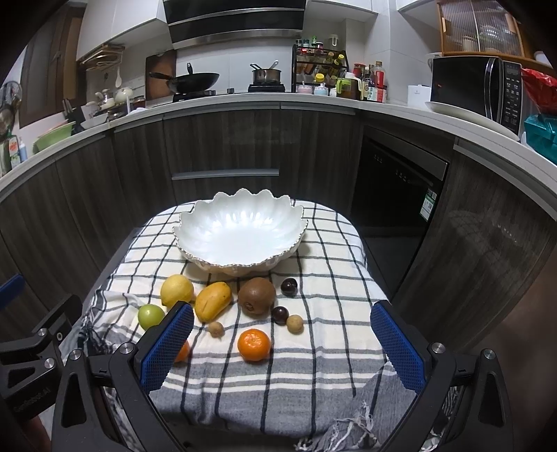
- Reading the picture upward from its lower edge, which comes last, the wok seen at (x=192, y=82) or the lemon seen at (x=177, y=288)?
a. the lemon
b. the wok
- b
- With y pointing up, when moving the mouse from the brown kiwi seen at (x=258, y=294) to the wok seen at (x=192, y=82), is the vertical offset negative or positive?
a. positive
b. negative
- a
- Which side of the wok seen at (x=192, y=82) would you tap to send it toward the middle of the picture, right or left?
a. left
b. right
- a
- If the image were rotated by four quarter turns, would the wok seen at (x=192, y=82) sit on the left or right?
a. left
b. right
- a
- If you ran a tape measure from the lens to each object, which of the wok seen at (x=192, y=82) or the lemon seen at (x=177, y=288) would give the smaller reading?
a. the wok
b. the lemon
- b
